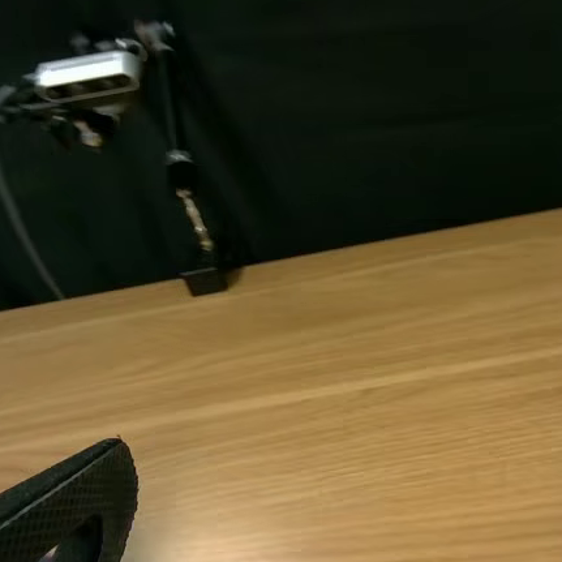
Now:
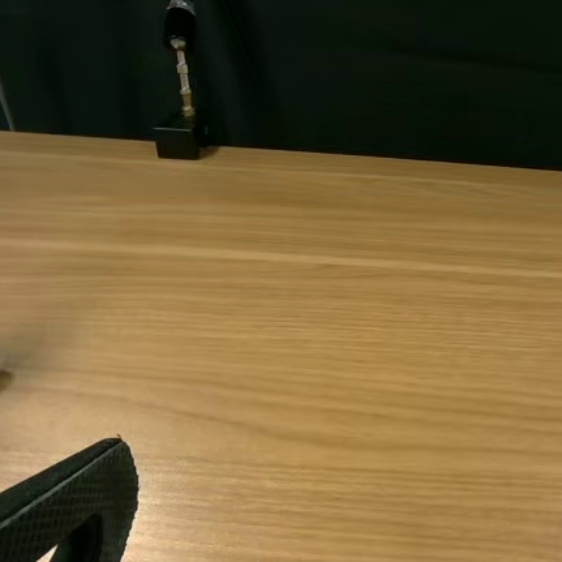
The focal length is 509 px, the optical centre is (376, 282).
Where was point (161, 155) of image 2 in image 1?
[193, 294]
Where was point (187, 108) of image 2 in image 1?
[206, 243]
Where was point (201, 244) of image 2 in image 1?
[251, 394]
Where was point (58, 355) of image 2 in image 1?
[158, 552]
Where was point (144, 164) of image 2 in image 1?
[181, 309]
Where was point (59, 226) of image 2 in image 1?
[125, 403]
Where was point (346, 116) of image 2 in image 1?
[350, 201]
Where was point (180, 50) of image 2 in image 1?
[187, 197]
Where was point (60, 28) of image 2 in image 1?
[78, 195]
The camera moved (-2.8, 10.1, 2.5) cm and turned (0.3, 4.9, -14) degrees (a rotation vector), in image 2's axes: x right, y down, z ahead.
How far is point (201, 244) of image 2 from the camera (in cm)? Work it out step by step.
Same point in image 1: (251, 394)
Lens distortion: small
With the camera's turn undone = (251, 394) rotated by (-0.3, -4.9, 14) degrees = (179, 360)
Shift in y = 360 − 244 = 116 px
Pixels from centre = 360 − 282 = 78 px
Depth = (focal length × move down − pixels from centre × move ahead) / shift = (509 × 10.1 − 78 × 2.5) / 116 = (5140.9 − 195) / 116 = 4945.9 / 116 = 42.6 cm
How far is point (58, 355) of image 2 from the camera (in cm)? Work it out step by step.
Same point in image 1: (158, 552)
Lens distortion: small
With the camera's turn undone = (158, 552) rotated by (-0.3, -4.9, 14) degrees = (41, 499)
Shift in y = 499 − 355 = 144 px
Pixels from centre = 499 − 282 = 217 px
Depth = (focal length × move down − pixels from centre × move ahead) / shift = (509 × 10.1 − 217 × 2.5) / 144 = (5140.9 − 542.5) / 144 = 4598.4 / 144 = 31.9 cm
